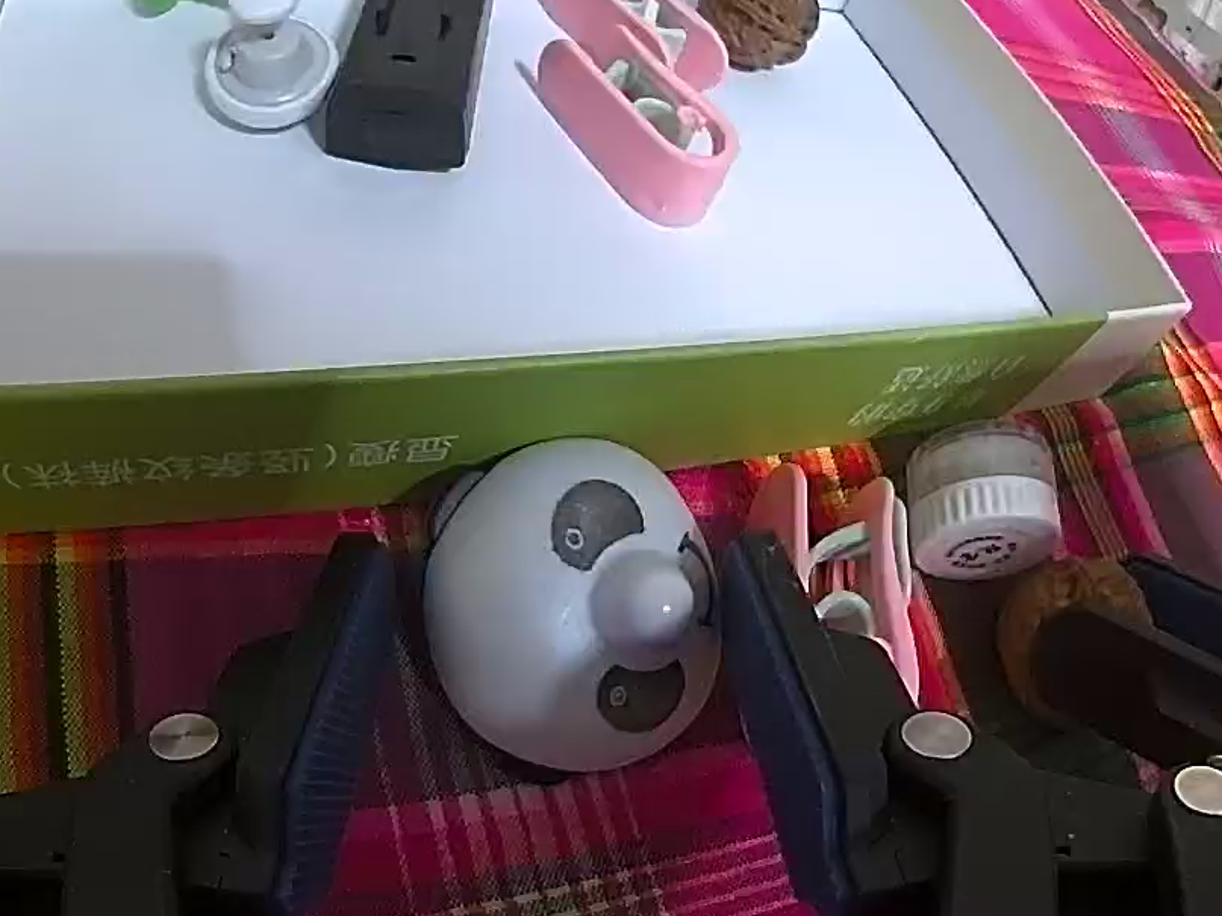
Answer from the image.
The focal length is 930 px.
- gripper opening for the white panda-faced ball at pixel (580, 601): 3.6 centimetres
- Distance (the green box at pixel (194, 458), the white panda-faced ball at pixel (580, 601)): 5.0 centimetres
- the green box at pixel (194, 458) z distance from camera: 10.7 centimetres
